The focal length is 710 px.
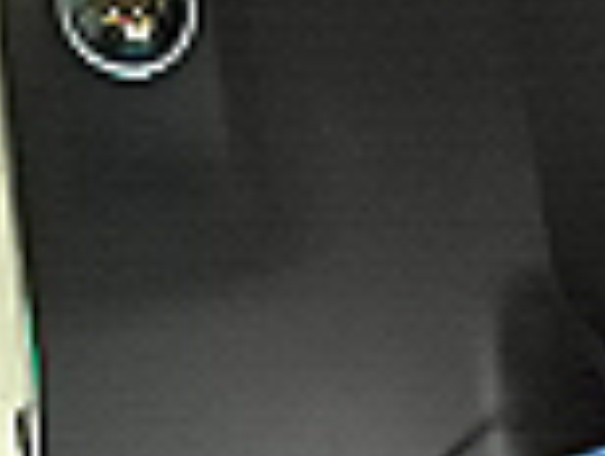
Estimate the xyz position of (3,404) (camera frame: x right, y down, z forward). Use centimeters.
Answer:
(-23.9, 14.2, 57.7)

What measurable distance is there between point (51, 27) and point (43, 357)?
13.2 centimetres

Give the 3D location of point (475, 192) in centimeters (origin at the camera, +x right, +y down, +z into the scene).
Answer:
(7.8, -1.6, 32.0)

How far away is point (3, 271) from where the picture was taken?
579 mm

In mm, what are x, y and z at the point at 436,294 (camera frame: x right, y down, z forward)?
(59, 29, 310)

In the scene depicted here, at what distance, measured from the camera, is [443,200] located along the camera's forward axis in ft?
1.040

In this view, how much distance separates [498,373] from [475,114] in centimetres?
11.8

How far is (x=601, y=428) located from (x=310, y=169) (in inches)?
6.43

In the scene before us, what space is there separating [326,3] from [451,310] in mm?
148

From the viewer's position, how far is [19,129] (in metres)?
0.290

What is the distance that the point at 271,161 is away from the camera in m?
0.309

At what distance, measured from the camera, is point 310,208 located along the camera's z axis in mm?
309

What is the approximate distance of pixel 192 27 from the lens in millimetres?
303

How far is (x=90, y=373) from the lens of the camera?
286 mm

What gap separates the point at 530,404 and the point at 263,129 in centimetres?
16.7

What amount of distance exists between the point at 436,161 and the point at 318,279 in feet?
0.249

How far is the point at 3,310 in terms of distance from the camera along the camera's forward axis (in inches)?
22.82

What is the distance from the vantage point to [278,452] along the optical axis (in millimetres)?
293
